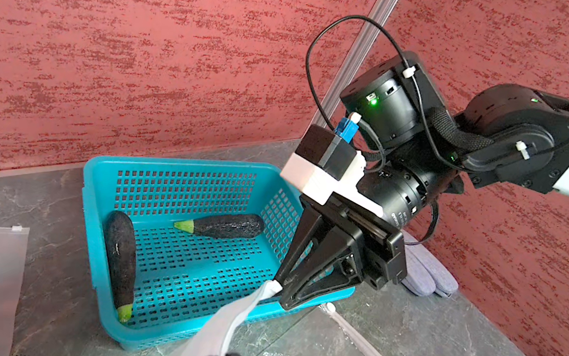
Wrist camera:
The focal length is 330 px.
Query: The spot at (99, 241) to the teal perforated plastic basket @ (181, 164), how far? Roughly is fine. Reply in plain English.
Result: Taking depth into account, the spot at (99, 241) and the teal perforated plastic basket @ (181, 164) are 8 inches apart.
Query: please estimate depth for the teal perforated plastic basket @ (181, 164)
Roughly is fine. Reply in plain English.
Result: In this image, the depth of the teal perforated plastic basket @ (181, 164) is roughly 20 inches.
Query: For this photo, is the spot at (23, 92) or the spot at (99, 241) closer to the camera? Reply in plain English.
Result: In the comparison between the spot at (23, 92) and the spot at (99, 241), the closer to the camera is the spot at (99, 241).
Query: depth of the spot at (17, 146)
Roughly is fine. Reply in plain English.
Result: Looking through the camera, the spot at (17, 146) is about 19 inches away.
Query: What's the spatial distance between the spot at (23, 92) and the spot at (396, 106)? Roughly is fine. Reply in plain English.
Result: As the crow flies, the spot at (23, 92) to the spot at (396, 106) is 20 inches.
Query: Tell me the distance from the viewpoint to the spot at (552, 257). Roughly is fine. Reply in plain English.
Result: From where the picture was taken, the spot at (552, 257) is about 30 inches away.
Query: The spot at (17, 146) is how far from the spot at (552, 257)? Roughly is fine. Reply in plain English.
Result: The distance of the spot at (552, 257) from the spot at (17, 146) is about 40 inches.
